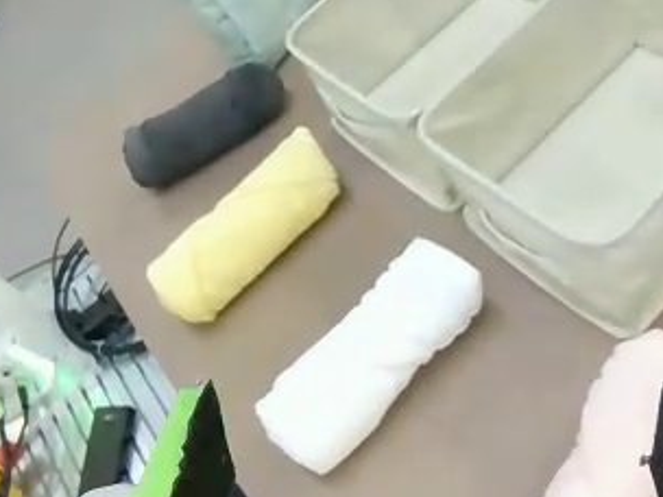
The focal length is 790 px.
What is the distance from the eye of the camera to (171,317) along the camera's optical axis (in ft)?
2.800

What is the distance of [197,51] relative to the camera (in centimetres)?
111.4

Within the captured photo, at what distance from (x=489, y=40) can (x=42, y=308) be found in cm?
73.4

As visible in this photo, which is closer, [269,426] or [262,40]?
[269,426]

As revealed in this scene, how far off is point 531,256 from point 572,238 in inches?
3.79

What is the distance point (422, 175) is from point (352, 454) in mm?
272

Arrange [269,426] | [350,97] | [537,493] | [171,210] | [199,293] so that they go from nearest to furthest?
1. [537,493]
2. [269,426]
3. [350,97]
4. [199,293]
5. [171,210]

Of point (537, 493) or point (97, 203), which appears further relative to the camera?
point (97, 203)

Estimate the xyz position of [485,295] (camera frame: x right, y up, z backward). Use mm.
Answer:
(137, -43, -702)

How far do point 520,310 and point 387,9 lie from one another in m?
0.380

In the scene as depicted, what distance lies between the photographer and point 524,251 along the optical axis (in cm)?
63.0

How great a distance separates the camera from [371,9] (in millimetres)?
844

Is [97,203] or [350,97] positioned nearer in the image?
[350,97]

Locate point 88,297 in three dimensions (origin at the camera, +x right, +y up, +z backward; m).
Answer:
(-0.356, -0.074, -1.123)

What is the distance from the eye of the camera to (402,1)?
0.858m

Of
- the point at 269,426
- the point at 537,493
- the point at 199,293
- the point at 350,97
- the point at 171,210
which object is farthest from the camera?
the point at 171,210

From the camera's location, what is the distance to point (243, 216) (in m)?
0.782

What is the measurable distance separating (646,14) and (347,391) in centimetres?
45.5

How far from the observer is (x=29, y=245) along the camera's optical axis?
2.579 m

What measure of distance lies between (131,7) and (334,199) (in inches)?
105.20

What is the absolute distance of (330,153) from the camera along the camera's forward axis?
881mm

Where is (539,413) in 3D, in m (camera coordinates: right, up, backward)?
(0.167, -0.136, -0.622)

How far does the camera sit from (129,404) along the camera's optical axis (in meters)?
1.006
